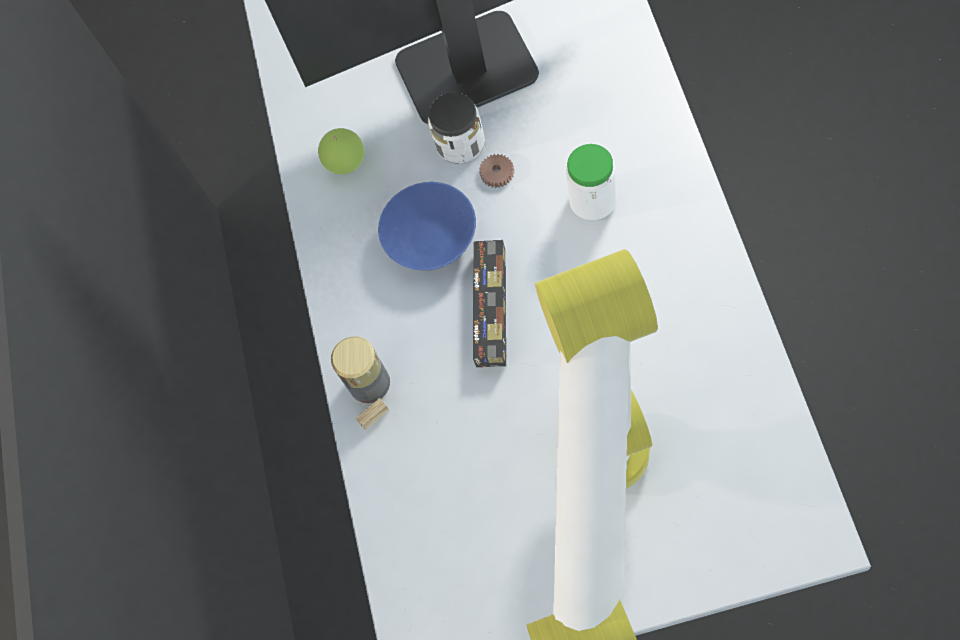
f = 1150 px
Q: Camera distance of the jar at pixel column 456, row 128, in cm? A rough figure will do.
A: 185 cm
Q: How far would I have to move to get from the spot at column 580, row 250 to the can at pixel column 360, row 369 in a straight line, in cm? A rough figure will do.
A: 42 cm
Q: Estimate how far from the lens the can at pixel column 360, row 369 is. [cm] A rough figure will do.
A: 168 cm
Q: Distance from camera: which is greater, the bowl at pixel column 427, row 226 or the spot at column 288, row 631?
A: the spot at column 288, row 631
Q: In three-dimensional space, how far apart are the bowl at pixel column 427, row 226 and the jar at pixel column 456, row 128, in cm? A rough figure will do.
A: 17 cm
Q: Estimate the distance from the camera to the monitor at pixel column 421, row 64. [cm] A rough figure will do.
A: 202 cm
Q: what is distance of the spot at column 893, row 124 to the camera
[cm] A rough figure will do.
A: 286 cm
